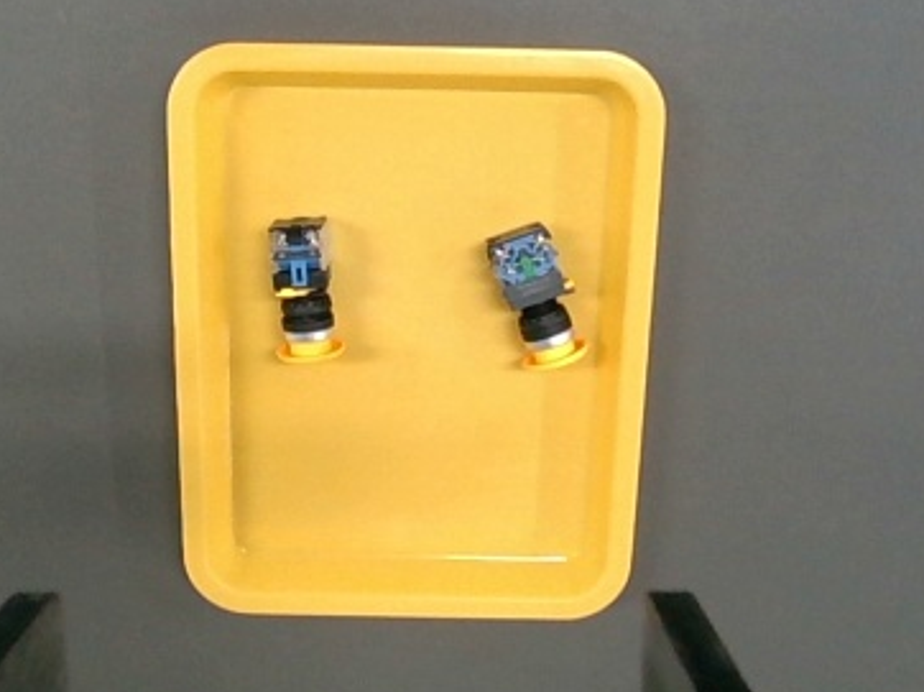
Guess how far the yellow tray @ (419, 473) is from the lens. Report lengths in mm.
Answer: Estimated at 598 millimetres.
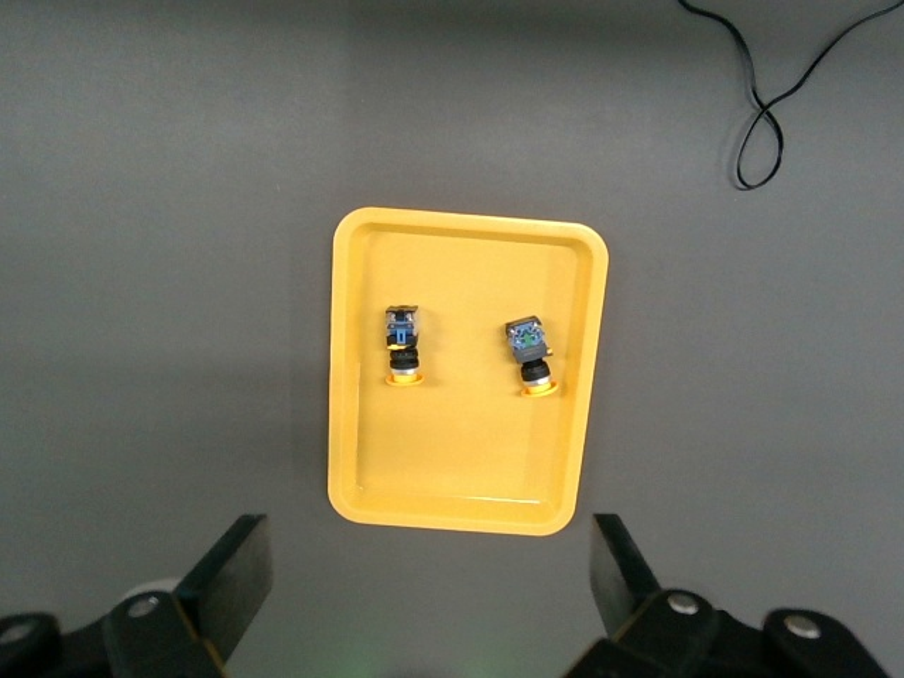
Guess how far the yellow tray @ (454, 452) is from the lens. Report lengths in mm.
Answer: Estimated at 598 millimetres.
